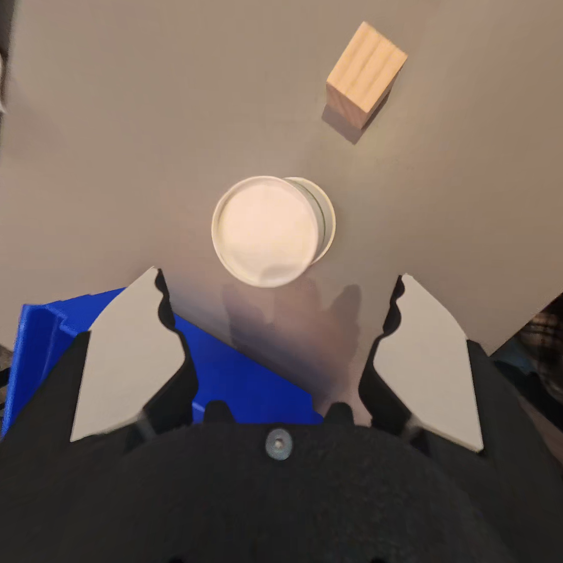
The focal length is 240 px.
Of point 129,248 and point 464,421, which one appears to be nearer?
point 464,421

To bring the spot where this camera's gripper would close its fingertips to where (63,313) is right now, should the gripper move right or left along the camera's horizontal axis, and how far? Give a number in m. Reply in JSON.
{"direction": "left", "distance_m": 0.187}

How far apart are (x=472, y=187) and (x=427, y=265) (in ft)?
0.242

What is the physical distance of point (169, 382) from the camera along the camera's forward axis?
0.064 meters

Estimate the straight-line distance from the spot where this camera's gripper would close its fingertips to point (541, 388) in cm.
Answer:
53.3

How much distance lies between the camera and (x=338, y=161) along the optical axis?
8.52 inches

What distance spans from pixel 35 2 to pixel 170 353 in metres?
0.384

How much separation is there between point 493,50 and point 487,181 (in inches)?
3.68

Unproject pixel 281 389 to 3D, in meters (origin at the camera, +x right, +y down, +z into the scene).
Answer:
(0.000, 0.121, 0.264)

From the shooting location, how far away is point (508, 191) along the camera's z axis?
0.654 feet

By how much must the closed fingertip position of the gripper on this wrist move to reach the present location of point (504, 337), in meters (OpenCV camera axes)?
(0.220, 0.064, 0.088)

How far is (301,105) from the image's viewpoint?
0.687 feet

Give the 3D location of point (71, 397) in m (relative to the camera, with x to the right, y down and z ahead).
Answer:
(-0.054, 0.030, 0.060)

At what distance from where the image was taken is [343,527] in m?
0.039

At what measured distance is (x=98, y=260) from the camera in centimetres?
29.3

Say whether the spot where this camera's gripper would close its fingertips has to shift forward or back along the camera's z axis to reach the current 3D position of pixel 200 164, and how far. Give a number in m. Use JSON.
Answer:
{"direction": "forward", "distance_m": 0.096}

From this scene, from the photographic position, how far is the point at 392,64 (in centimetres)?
16.0

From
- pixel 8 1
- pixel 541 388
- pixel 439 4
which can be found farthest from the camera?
pixel 541 388

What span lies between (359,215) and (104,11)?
302 millimetres

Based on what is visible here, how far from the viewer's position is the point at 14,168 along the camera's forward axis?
27.8cm

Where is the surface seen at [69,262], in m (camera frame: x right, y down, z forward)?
(-0.271, -0.024, 0.302)

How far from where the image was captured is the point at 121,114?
0.786 feet

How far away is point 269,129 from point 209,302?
0.192 m

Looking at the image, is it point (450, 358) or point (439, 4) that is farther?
point (439, 4)

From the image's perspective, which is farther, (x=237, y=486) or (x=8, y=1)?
(x=8, y=1)

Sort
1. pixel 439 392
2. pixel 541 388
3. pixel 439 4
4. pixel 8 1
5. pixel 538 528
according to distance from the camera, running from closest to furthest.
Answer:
pixel 538 528 < pixel 439 392 < pixel 439 4 < pixel 8 1 < pixel 541 388

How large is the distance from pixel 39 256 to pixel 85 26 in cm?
26.0
